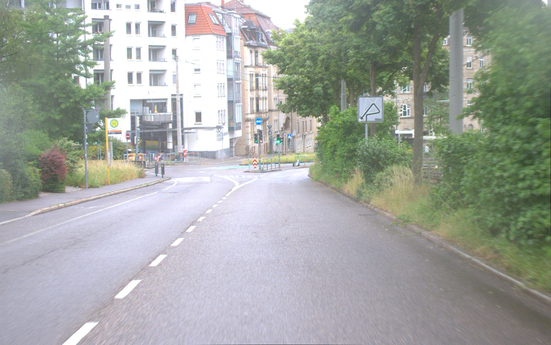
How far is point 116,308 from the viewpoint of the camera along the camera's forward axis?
9.73 m

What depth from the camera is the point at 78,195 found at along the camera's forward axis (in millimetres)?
36919

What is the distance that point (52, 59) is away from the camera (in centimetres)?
6079

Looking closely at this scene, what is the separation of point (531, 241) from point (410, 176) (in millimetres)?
12488

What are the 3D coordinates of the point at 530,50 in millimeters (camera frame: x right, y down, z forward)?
(2831, -1296, 10830)

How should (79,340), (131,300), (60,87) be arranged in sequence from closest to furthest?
(79,340) < (131,300) < (60,87)

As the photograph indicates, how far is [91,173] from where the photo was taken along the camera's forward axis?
44745 mm

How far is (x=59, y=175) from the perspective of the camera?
38928 millimetres

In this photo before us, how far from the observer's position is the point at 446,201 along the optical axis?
1931 cm

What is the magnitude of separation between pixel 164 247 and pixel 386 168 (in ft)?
48.1

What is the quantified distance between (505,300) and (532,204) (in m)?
2.29

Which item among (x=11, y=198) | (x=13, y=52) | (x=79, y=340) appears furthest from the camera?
(x=13, y=52)

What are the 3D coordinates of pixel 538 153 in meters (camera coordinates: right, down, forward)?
(2.94, -0.17, 10.93)

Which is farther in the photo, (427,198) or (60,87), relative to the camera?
(60,87)

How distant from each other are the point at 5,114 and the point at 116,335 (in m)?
22.6

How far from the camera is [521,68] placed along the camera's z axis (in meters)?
11.2

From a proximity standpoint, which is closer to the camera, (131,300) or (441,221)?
(131,300)

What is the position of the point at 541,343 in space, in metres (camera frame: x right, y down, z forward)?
(2.15, 1.40, 7.92)

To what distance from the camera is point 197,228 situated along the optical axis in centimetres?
2004

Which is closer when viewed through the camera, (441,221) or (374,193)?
(441,221)

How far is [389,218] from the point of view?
22.3 meters

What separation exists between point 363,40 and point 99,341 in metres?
25.2

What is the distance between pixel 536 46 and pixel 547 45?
20 cm
